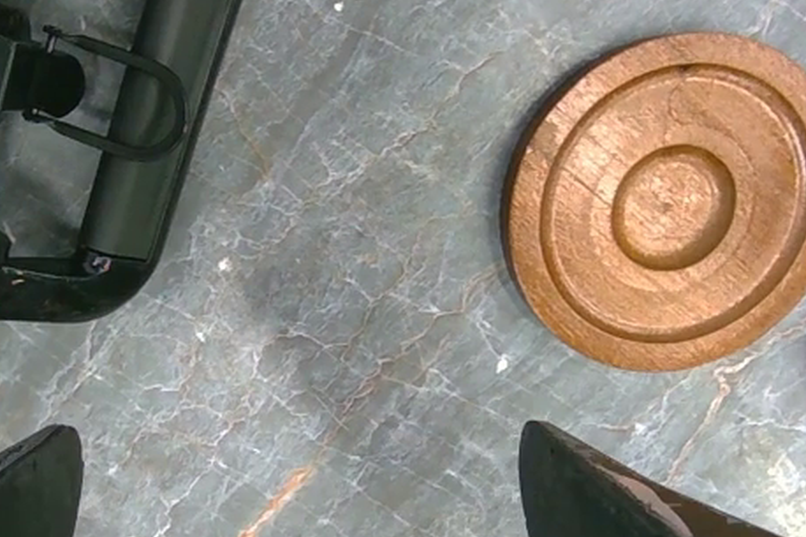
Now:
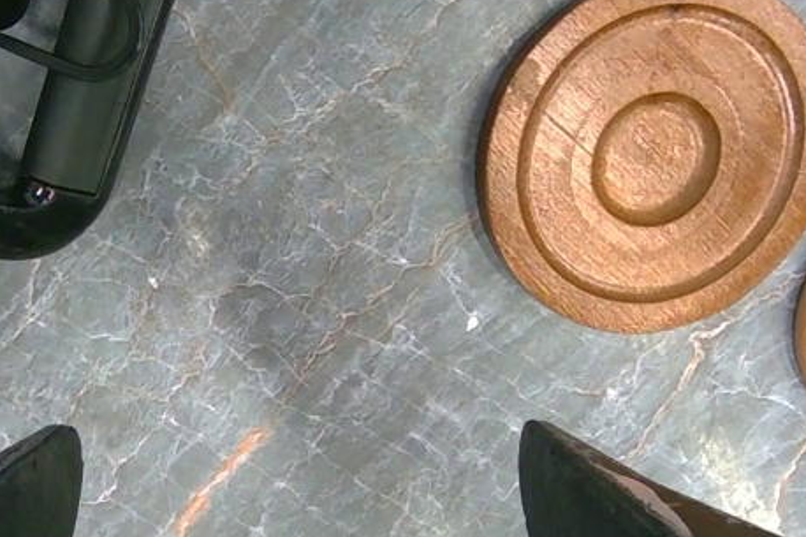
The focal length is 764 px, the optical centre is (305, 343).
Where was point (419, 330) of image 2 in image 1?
[452, 373]
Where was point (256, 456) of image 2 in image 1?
[300, 495]
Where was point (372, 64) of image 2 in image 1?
[399, 129]
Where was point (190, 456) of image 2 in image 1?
[238, 496]
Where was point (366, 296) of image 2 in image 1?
[401, 343]
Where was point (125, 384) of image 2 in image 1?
[176, 431]
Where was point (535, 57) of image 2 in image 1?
[553, 118]
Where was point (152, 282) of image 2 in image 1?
[199, 336]
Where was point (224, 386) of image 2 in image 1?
[269, 430]
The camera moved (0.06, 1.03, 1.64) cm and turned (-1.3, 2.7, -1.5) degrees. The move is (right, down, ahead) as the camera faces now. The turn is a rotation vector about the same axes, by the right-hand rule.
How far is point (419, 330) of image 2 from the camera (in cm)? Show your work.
In image 1: (452, 373)
Lens distortion: small
Corrected for the turn = (452, 373) rotated by (1.3, -2.7, 1.5) degrees = (414, 359)
Disparity in y = 359 - 330 = 29 px
Pixels from centre = 359 - 343 = 16 px
Depth = (focal length · move down - pixels from centre · move ahead) / disparity = (764 · 1.03 - 16 · 1.64) / 29 = (786.92 - 26.24) / 29 = 760.68 / 29 = 26.2 cm
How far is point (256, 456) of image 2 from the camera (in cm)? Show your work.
In image 1: (300, 495)
Lens distortion: small
Corrected for the turn = (300, 495) rotated by (1.3, -2.7, 1.5) degrees = (260, 477)
Disparity in y = 477 - 456 = 21 px
Pixels from centre = 477 - 343 = 134 px
Depth = (focal length · move down - pixels from centre · move ahead) / disparity = (764 · 1.03 - 134 · 1.64) / 21 = (786.92 - 219.76) / 21 = 567.16 / 21 = 27.0 cm
